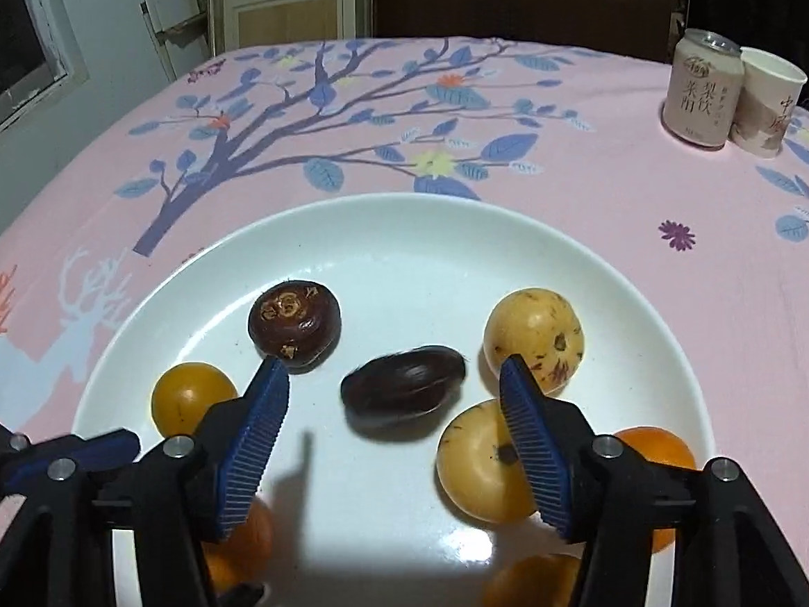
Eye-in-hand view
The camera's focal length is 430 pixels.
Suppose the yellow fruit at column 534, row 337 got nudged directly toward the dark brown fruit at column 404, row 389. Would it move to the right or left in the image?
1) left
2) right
1
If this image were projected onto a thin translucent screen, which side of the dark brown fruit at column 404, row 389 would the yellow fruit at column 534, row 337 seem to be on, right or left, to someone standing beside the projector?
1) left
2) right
2
